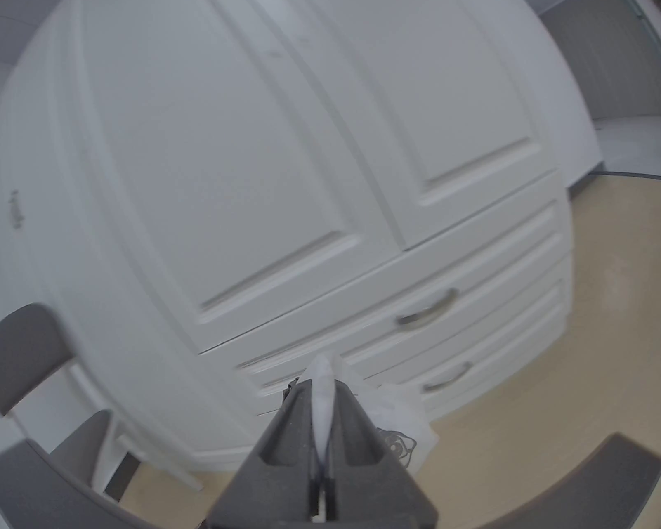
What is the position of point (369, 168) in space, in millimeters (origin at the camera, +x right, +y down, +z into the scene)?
(54, -130, 274)

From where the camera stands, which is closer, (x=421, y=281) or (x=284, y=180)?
(x=284, y=180)

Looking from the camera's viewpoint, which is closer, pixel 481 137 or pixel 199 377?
pixel 481 137

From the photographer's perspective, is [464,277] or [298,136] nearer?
[298,136]

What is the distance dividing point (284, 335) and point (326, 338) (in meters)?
0.068

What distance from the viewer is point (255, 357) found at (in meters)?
0.334

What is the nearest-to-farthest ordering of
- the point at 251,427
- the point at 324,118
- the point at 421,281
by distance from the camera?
1. the point at 324,118
2. the point at 421,281
3. the point at 251,427

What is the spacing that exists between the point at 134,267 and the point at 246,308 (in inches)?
8.55

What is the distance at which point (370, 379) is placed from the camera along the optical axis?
360mm

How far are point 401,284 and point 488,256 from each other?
0.537 ft

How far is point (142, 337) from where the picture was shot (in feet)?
1.034

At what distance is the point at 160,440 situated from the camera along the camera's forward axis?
16.31 inches

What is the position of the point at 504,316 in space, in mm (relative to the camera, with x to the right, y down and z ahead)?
(344, 98, 349)

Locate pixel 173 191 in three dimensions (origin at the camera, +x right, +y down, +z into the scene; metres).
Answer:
(-0.228, -0.109, 0.258)

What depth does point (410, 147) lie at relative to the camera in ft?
0.884

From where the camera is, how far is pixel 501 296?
33.4cm

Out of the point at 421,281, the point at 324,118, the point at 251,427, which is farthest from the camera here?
the point at 251,427

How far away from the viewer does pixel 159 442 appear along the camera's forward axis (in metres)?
0.420

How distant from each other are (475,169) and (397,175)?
0.438 ft

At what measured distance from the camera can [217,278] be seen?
11.69 inches

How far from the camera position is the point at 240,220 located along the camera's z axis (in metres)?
0.279

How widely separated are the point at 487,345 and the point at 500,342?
0.038 meters

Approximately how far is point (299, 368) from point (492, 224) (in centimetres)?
40.4
